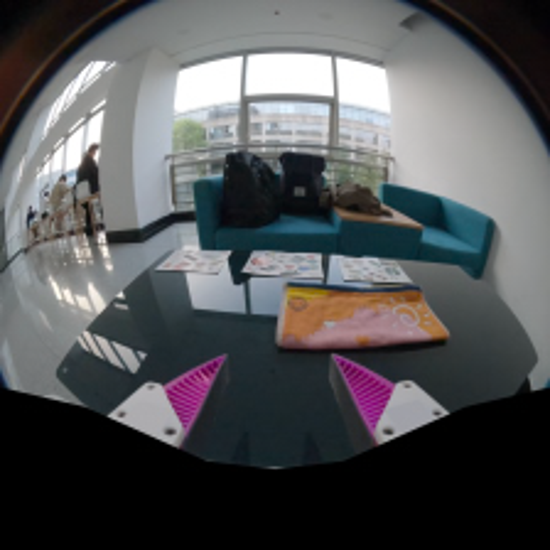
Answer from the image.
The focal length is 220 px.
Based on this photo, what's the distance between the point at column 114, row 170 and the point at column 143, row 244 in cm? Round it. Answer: approx. 113 cm
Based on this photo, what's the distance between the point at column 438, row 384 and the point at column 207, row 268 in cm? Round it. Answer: approx. 60 cm
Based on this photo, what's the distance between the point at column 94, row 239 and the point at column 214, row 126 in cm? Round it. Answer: approx. 260 cm
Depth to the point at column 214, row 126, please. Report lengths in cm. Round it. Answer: approx. 249 cm
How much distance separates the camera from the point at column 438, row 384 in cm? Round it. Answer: approx. 23 cm
